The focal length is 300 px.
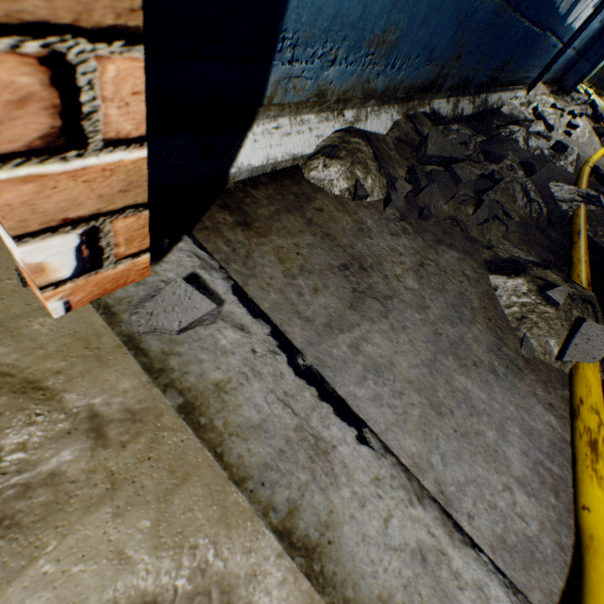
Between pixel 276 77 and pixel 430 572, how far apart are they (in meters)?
1.22

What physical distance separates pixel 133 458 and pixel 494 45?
2.87 m

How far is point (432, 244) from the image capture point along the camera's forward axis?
119 centimetres

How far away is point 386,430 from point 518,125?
334 centimetres

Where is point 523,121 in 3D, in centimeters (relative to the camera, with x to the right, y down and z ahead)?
(224, -183, 306)

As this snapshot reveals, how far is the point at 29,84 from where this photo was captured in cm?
28

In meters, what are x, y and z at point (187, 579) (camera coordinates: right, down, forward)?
(-0.16, 0.38, 0.42)

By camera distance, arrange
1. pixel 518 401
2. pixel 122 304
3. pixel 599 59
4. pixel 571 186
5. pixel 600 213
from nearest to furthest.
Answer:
pixel 122 304 < pixel 518 401 < pixel 600 213 < pixel 571 186 < pixel 599 59

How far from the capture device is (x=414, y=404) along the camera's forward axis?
2.44 ft

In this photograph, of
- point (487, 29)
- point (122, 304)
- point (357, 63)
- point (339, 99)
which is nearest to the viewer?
point (122, 304)

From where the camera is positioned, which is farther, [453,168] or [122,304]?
[453,168]

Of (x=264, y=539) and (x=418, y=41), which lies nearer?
(x=264, y=539)

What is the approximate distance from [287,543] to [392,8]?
59.4 inches

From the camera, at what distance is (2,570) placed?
36 centimetres

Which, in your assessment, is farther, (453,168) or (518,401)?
(453,168)

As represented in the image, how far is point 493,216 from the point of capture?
4.88 feet

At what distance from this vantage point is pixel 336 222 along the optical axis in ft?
3.39

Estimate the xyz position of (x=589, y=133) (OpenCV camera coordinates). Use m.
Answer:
(3.91, -2.29, 4.11)

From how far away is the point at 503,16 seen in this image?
172 cm

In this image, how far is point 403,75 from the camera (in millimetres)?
1405

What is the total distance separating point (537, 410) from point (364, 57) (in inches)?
52.0

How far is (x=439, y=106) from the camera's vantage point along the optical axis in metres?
1.95

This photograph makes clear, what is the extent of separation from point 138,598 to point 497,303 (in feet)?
4.14
